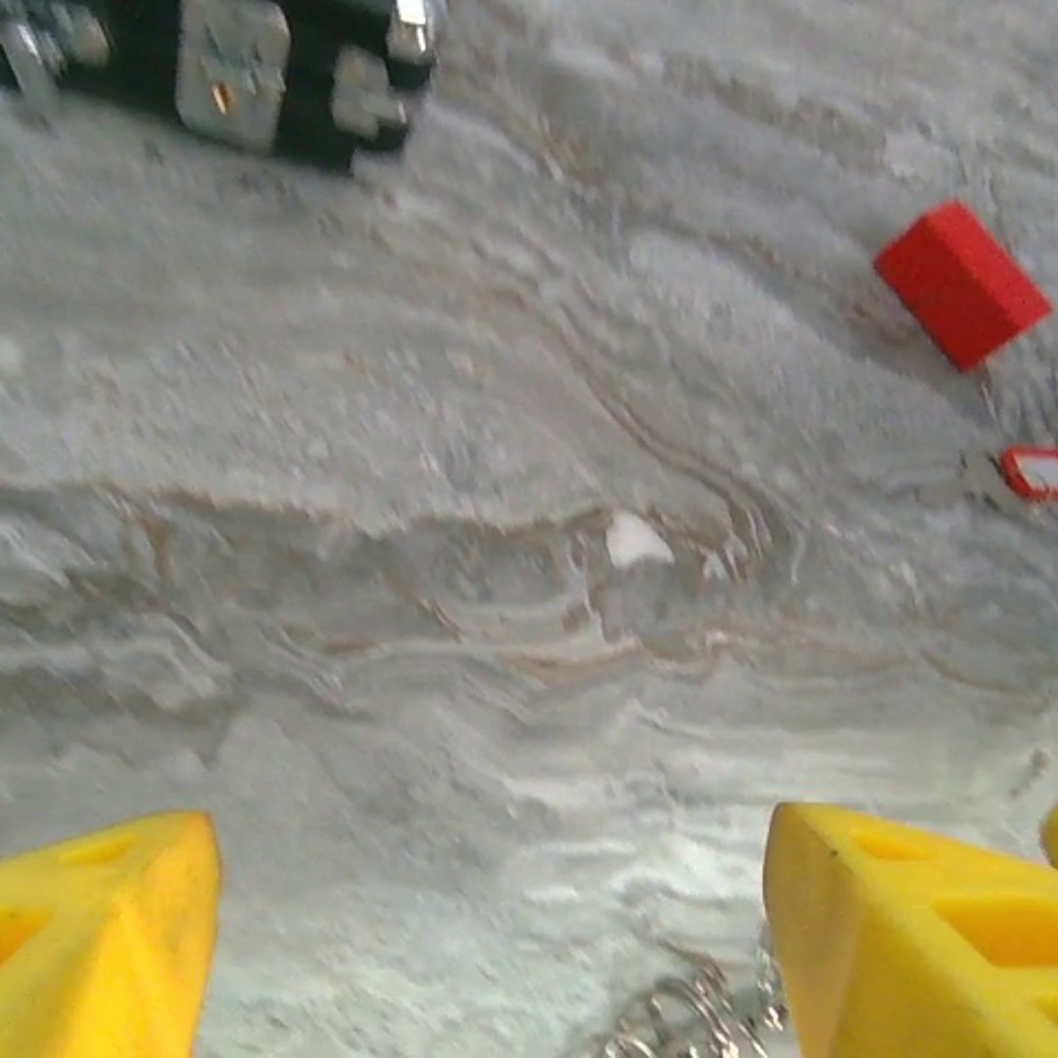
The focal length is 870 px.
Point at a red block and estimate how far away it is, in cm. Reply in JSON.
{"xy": [962, 285], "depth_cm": 33.6}
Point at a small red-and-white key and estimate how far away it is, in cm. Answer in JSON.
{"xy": [1043, 468], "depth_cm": 33.7}
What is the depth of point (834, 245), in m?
0.357
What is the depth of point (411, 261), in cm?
27.6
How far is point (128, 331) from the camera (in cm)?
23.2
